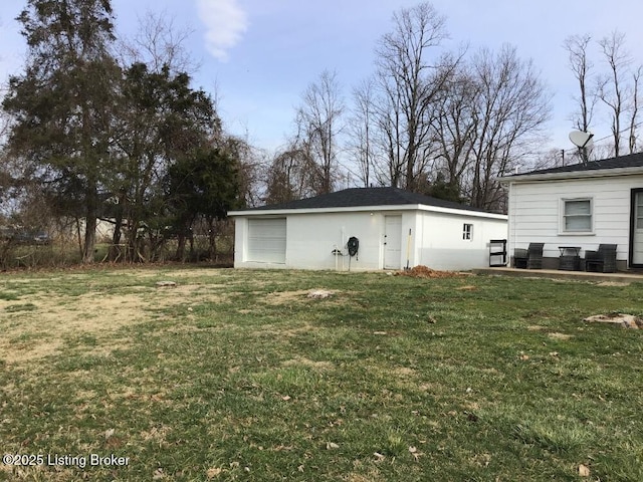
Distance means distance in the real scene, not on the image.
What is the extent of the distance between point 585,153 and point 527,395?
42.8 feet

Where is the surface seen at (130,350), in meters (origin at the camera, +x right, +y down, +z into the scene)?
(-1.91, 1.10, 4.83)

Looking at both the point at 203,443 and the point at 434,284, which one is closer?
the point at 203,443

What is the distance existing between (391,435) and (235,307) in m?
5.00

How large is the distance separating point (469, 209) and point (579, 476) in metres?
16.0

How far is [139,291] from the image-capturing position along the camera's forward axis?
32.0 feet

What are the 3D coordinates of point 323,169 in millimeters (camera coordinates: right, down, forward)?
(95, -4537, 30562)

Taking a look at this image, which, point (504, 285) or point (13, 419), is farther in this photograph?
point (504, 285)

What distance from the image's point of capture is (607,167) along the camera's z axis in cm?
1204

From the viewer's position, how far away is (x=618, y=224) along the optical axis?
1178cm

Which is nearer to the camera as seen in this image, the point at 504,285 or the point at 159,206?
the point at 504,285

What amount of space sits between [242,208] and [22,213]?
8032 mm

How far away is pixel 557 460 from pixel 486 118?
3162 cm

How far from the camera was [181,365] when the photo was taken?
14.1 feet

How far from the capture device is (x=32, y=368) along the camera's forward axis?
4.29 m

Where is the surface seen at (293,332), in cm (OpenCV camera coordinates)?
(-32, 106, 556)

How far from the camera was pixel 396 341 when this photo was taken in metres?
5.05

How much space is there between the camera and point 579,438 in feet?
8.96

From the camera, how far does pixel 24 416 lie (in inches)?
126

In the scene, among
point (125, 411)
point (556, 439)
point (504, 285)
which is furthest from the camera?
point (504, 285)

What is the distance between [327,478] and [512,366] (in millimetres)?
2386

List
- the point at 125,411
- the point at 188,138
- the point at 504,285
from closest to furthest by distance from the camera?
1. the point at 125,411
2. the point at 504,285
3. the point at 188,138

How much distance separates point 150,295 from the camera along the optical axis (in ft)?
29.9
